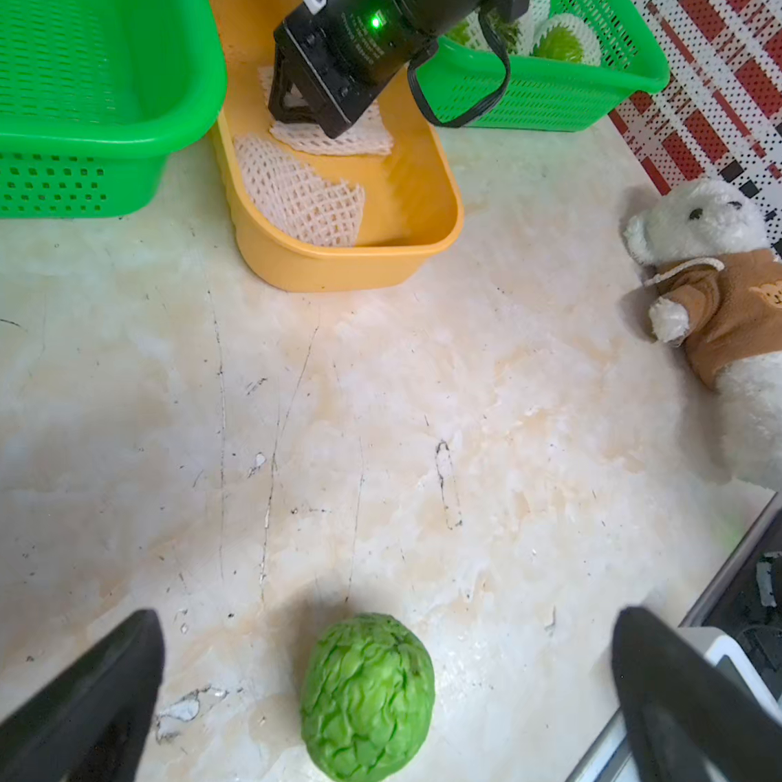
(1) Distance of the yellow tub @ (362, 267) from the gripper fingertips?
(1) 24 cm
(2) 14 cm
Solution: (1) 24 cm
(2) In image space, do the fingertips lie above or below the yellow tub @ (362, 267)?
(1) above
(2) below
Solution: (2) below
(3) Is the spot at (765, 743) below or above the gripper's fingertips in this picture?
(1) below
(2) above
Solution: (1) below
